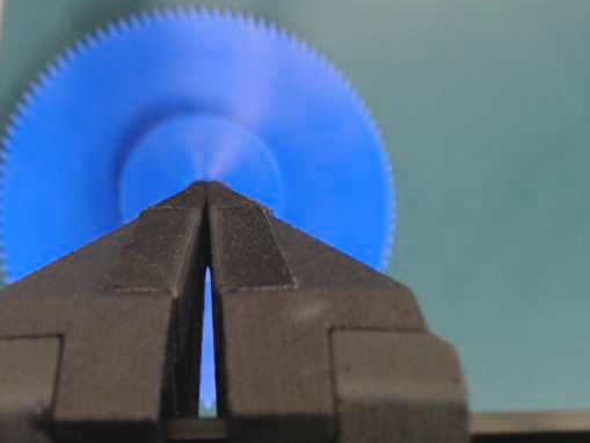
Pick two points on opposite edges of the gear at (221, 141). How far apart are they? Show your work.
Physical size ~ 15.3 cm
Edge pixels: (2, 148), (381, 136)
Apparent size = sqrt((381 - 2)**2 + (148 - 136)**2) = 379 px
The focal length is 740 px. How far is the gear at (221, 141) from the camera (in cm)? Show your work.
Depth = focal length * physical size / apparent size = 740 * 15.3 / 379 = 29.9 cm
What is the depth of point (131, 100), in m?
0.30
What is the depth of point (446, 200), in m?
0.32
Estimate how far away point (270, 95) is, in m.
0.30
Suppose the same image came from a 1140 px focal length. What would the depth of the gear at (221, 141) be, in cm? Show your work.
Depth = focal length * physical size / apparent size = 1140 * 15.3 / 379 = 46.0 cm
